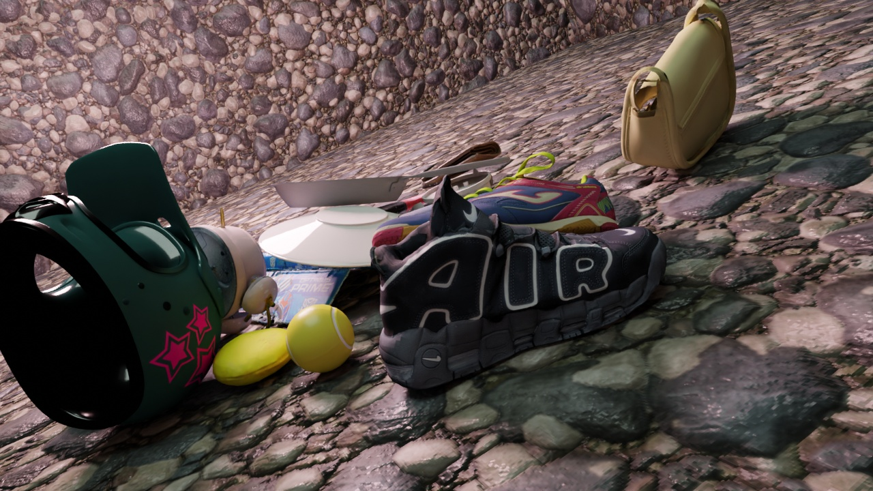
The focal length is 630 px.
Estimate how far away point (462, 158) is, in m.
0.946
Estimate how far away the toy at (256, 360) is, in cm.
66.4
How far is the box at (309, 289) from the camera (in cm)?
85.0
